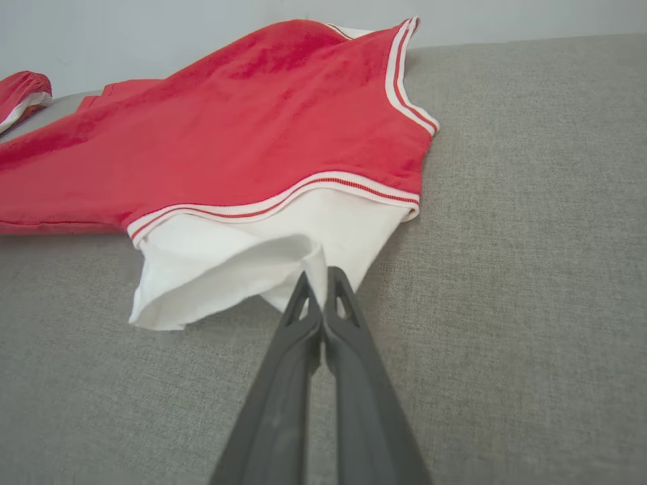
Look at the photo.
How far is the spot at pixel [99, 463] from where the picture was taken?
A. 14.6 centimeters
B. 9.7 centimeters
A.
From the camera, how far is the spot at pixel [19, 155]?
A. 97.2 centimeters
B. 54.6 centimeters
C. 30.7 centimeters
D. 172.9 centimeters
C.
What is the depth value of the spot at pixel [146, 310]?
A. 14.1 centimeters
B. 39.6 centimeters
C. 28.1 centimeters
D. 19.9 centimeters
A.
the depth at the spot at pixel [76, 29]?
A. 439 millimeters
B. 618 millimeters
B.
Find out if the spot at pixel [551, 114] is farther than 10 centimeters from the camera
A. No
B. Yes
B.
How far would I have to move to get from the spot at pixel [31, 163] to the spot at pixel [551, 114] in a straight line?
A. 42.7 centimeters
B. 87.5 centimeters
A.
